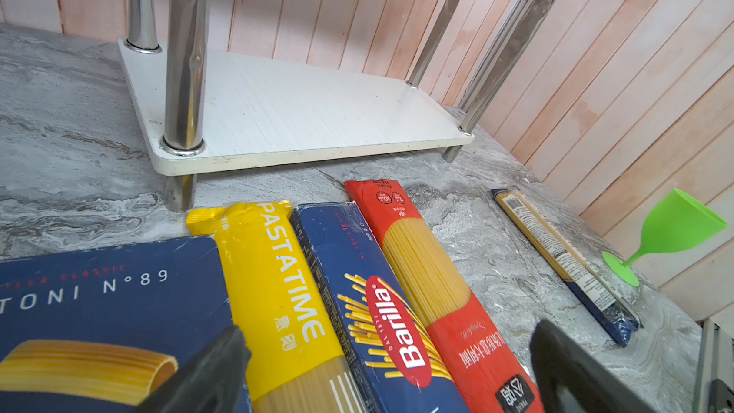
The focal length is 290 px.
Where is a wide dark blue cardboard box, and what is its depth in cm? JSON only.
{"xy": [400, 372], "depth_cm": 20.6}
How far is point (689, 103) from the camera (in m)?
0.593
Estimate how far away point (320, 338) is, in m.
0.203
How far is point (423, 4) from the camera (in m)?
0.677
